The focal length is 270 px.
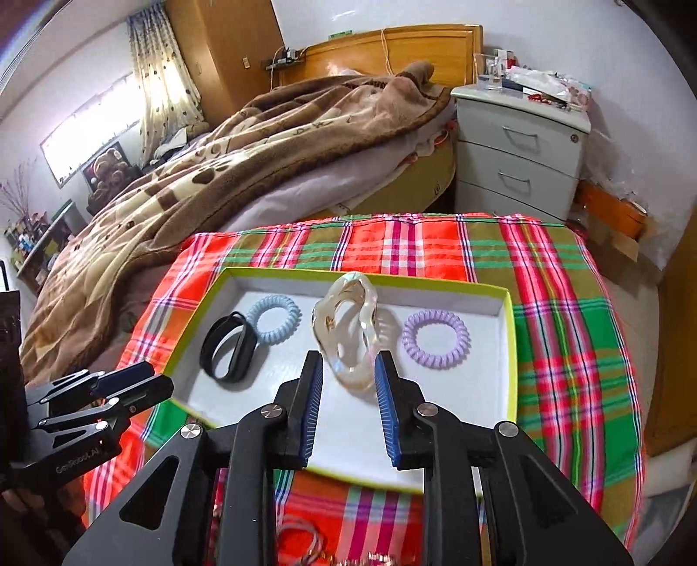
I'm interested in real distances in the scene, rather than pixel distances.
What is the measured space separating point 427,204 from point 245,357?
2.349 feet

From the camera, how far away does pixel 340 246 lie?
11.62 inches

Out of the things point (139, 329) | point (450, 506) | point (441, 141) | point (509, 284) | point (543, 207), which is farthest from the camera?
point (441, 141)

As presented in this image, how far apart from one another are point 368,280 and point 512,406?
142mm

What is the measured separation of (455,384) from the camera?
0.179 m

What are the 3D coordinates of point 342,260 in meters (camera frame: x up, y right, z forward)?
(0.034, -0.005, 0.278)

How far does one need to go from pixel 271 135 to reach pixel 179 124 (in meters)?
1.762

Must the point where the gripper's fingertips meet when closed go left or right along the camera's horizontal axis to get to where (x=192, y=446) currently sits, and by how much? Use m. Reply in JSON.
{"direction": "left", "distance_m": 0.044}

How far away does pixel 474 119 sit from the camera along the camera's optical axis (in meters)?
0.575

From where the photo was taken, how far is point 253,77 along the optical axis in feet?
4.389

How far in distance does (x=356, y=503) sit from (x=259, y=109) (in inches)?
57.04

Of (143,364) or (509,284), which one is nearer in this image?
(143,364)

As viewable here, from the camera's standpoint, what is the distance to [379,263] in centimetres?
26.4

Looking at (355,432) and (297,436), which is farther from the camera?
(355,432)

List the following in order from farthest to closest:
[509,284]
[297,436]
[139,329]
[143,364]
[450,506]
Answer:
[139,329] > [509,284] > [143,364] > [297,436] > [450,506]

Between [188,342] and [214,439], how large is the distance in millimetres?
197

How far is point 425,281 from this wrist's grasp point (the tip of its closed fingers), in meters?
0.110

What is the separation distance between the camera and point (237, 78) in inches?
50.44

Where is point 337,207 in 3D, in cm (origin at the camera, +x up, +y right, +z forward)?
(18.9, -1.9, 57.5)

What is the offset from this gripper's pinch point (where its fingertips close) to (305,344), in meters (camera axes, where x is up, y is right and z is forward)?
(-0.008, -0.037, 0.097)

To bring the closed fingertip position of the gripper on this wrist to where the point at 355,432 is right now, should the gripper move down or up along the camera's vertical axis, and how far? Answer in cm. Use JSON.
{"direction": "down", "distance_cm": 6.3}

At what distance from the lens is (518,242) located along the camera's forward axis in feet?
0.820

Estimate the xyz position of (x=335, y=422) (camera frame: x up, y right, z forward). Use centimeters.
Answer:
(-9.4, -0.8, 18.0)

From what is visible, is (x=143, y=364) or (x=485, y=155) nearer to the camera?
(x=143, y=364)

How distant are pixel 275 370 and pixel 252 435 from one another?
0.158 metres

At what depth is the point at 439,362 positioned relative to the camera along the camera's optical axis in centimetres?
18.8

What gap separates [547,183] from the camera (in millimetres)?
540
